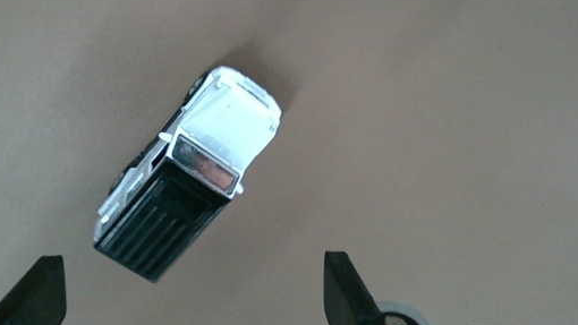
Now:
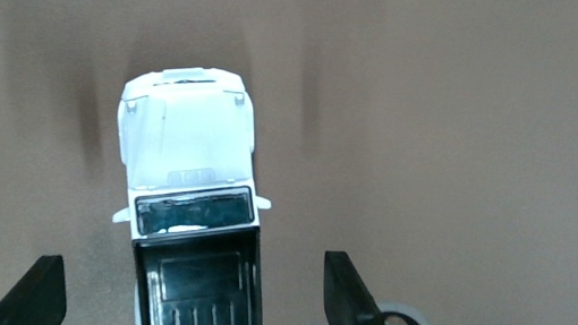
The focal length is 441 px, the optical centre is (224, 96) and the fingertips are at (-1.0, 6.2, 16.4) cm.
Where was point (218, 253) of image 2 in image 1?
[201, 196]
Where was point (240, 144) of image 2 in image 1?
[254, 150]
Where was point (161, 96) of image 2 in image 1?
[237, 94]
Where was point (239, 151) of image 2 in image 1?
[250, 153]
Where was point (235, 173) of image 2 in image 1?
[238, 162]
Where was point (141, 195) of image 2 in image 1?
[183, 134]
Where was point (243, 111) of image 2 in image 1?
[269, 134]
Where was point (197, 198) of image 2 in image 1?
[210, 159]
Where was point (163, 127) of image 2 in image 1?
[224, 110]
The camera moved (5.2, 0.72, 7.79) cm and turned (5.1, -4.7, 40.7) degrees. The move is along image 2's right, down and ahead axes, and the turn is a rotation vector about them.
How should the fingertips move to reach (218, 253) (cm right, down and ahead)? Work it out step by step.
In image 1: (201, 196)
Lens distortion: small
Without the rotation = (201, 196) rotated by (-5.1, 4.7, -40.7) degrees = (321, 214)
Parallax in x = 321 - 218 = 103 px
Pixels from centre = 321 - 224 = 97 px
Depth = (focal length * move right - pixels from centre * move ahead) / parallax = (441 * 5.2 - 97 * 7.79) / 103 = (2293.2 - 755.63) / 103 = 1537.57 / 103 = 14.9 cm
Right of the camera = (x - centre x) * depth / focal length = (218 - 224) * 14.9 / 441 = -0.2 cm
Down from the camera = (y - centre y) * depth / focal length = (253 - 96) * 14.9 / 441 = 5.3 cm
Offset = (right, down, depth) - fingertips = (-0.2, 5.3, 14.9) - (-1.0, 6.2, 16.4) = (0.8, -0.9, -1.5) cm
Would closing now pinch that exact spot? maybe
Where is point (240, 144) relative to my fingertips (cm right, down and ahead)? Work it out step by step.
In image 1: (254, 150)
Lens distortion: small
Without the rotation = (254, 150) rotated by (-5.1, 4.7, -40.7) degrees = (331, 142)
Parallax in x = 331 - 240 = 91 px
Pixels from centre = 331 - 224 = 107 px
Depth = (focal length * move right - pixels from centre * move ahead) / parallax = (441 * 5.2 - 107 * 7.79) / 91 = (2293.2 - 833.53) / 91 = 1459.67 / 91 = 16.0 cm
Right of the camera = (x - centre x) * depth / focal length = (240 - 224) * 16.0 / 441 = 0.6 cm
Down from the camera = (y - centre y) * depth / focal length = (144 - 96) * 16.0 / 441 = 1.7 cm
Offset = (right, down, depth) - fingertips = (0.6, 1.7, 16.0) - (-1.0, 6.2, 16.4) = (1.6, -4.5, -0.4) cm
Would closing now pinch that exact spot? no
